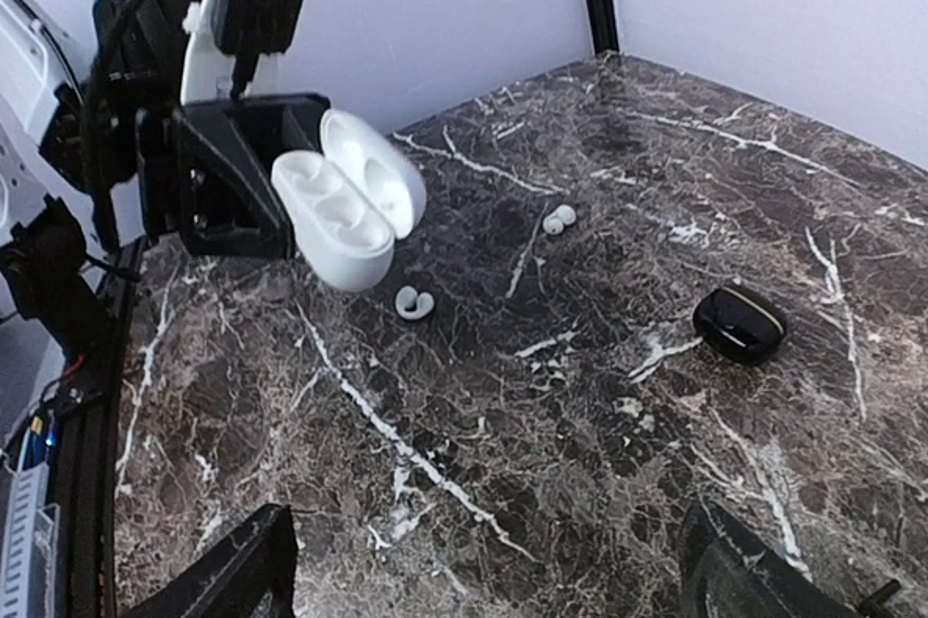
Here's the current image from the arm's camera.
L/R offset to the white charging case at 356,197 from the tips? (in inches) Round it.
2 in left
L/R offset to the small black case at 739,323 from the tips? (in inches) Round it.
6 in right
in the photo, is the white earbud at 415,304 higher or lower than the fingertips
higher
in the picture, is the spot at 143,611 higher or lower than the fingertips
lower
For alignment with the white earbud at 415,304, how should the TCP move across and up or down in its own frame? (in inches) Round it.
2 in left and 4 in down
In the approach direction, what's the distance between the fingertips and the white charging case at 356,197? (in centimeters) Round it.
11 cm
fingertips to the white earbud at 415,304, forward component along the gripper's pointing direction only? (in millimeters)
265 mm
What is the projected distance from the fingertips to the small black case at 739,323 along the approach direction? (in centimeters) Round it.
17 cm
